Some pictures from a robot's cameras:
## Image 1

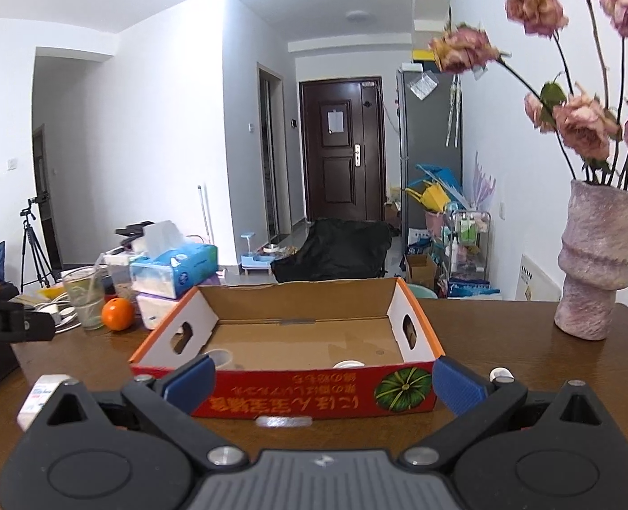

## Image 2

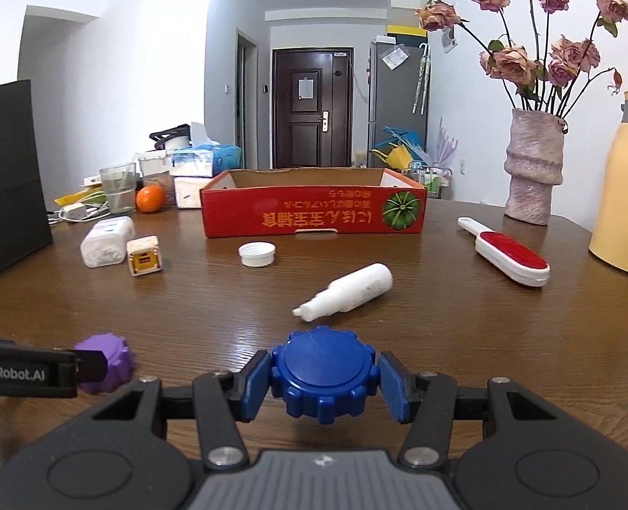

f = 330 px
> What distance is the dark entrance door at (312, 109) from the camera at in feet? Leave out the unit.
15.0
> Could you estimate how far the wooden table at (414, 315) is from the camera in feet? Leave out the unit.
0.9
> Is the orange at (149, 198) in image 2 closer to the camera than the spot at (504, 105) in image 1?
yes
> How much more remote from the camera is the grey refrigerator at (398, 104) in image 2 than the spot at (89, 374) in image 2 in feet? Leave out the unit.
9.0
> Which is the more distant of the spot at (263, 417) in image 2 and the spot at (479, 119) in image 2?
spot at (479, 119) in image 2
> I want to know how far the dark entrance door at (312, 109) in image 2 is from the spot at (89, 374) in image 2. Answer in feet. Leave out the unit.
16.3
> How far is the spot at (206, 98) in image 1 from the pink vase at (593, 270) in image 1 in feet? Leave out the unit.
9.6
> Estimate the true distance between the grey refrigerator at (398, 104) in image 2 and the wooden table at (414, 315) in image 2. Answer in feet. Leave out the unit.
10.1
